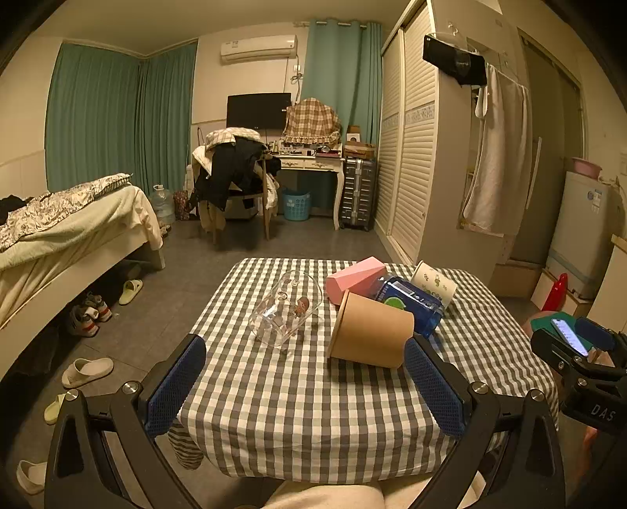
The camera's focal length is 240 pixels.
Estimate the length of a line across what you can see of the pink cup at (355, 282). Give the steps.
Actual size ≈ 11.0 cm
Edge pixels: (328, 296), (385, 269)
Size in the image = sqrt((385 - 328)^2 + (296 - 269)^2) = 63 px
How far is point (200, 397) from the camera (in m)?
0.226
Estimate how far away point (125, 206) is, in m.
0.997
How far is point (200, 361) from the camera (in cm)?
9.7
